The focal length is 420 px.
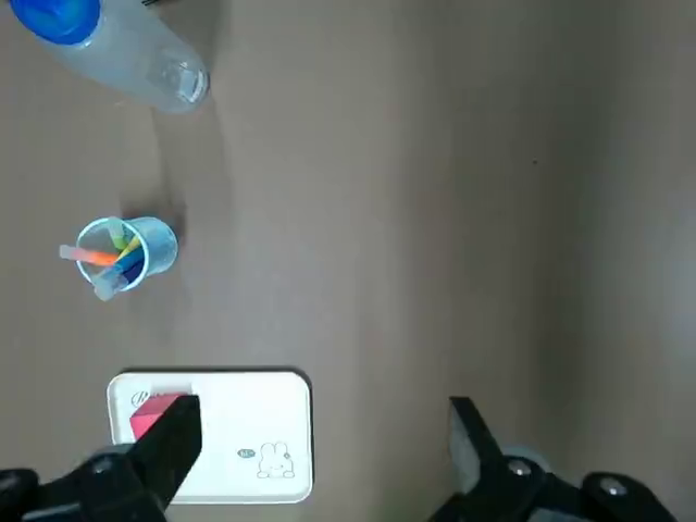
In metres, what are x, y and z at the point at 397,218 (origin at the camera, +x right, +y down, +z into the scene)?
(0.067, -0.069, 0.599)

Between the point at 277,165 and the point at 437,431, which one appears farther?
the point at 437,431

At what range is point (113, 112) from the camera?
575mm

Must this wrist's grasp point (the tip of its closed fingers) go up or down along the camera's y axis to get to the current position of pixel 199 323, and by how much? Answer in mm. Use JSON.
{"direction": "down", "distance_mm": 33}

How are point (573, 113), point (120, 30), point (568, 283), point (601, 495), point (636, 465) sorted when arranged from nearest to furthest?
point (601, 495)
point (120, 30)
point (573, 113)
point (568, 283)
point (636, 465)

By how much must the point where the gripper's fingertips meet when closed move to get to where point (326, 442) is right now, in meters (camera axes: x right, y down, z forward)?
(-0.028, 0.222, 0.499)

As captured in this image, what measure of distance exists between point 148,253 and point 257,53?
0.301 m

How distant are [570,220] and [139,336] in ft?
2.138

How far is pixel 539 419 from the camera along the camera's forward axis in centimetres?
64.8

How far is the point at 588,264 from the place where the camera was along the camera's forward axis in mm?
609

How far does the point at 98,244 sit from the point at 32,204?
15.9 cm

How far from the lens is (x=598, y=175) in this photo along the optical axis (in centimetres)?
58.9

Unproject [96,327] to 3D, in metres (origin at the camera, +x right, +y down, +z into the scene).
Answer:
(-0.378, 0.091, 0.625)

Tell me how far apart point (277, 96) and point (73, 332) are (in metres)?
0.460

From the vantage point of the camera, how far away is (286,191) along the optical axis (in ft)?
1.945

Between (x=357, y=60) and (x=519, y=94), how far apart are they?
0.225m

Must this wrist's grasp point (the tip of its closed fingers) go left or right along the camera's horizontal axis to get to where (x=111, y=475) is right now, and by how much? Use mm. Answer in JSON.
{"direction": "left", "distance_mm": 45}

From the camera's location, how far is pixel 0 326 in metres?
0.623

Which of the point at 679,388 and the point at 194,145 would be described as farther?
the point at 679,388

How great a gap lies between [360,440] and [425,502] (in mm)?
152

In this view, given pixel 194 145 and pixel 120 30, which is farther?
pixel 194 145

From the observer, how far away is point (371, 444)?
25.81 inches

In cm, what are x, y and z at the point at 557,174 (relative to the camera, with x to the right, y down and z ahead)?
(29.1, -13.0, 58.9)

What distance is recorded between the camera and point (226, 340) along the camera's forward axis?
628mm

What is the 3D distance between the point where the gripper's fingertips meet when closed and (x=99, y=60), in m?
0.362

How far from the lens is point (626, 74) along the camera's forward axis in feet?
1.860

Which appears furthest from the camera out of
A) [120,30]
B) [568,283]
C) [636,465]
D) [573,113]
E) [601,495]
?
[636,465]
